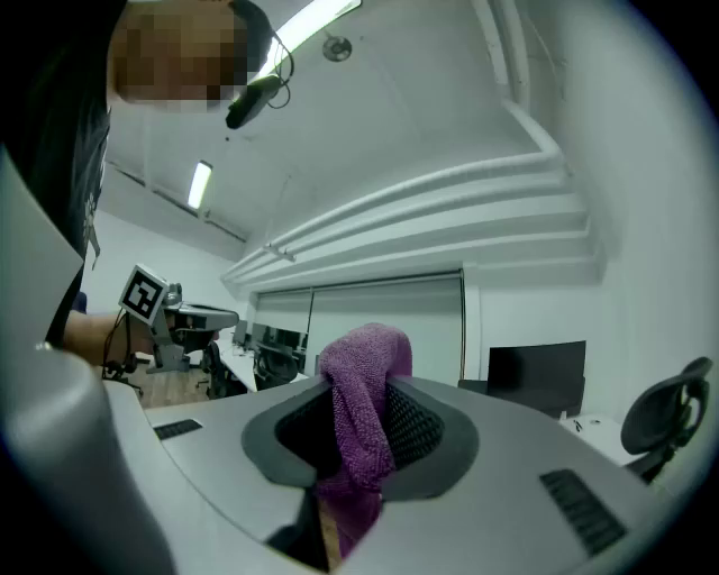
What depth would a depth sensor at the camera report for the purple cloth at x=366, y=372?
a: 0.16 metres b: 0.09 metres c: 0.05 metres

b

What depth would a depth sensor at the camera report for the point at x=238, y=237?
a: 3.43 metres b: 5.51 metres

a

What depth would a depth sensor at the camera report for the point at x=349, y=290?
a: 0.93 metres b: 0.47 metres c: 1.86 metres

c

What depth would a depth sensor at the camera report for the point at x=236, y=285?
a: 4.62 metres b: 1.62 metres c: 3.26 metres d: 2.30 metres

c

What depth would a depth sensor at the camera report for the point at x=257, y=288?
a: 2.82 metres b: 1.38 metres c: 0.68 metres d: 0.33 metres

a

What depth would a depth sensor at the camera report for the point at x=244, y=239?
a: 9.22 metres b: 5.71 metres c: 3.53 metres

c

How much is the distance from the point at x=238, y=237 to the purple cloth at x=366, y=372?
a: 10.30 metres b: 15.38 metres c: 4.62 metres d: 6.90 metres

c

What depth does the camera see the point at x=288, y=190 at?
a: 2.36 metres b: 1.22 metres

a

